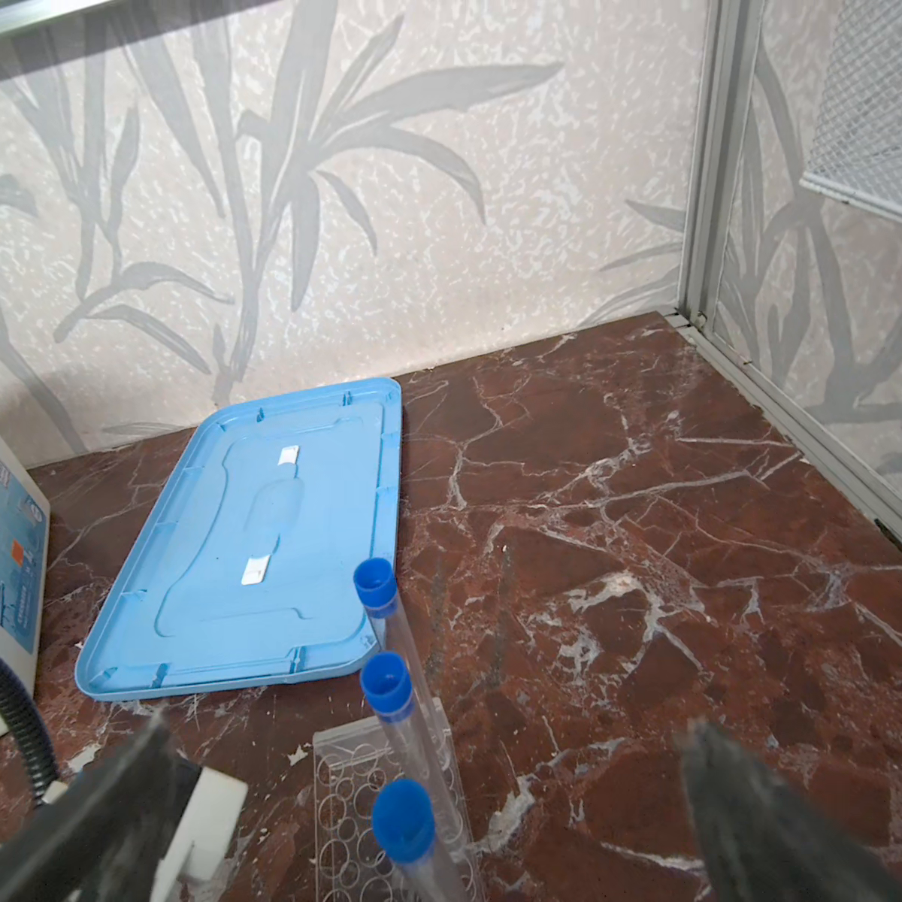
(1) If the gripper's fingertips are the origin and the axes are the camera's (x right, y down, z forward), what are the blue lid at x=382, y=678's coordinates in cm?
Solution: -1.2, 2.0, 7.7
